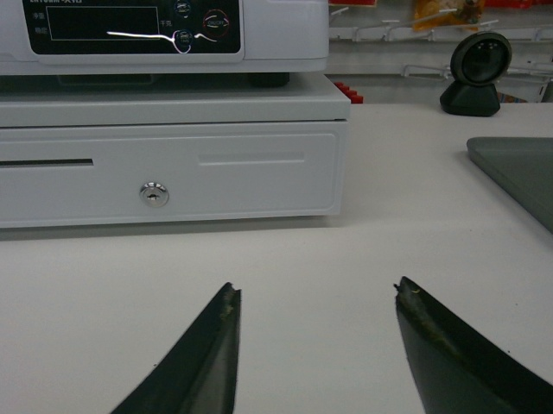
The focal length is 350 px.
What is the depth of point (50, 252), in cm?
27.7
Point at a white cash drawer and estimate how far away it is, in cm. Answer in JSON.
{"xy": [174, 172], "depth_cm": 26.9}
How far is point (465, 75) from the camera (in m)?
0.631
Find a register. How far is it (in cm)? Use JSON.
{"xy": [165, 35], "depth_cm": 23.0}
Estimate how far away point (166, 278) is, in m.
0.253
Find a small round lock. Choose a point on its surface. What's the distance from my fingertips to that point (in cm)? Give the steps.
Where the fingertips would meet: pixel (313, 292), depth ≈ 10.0 cm
Small round lock: pixel (154, 194), depth ≈ 27.4 cm
Ahead = object depth − fingertip depth = 27.4 − 10.0 = 17.4 cm
Right of the fingertips ≈ -11.0 cm
Down from the fingertips ≈ -3.7 cm
Straight-line distance = √(ahead² + right² + down²) = √(17.4² + (-11.0)² + (-3.7)²) = 20.9 cm
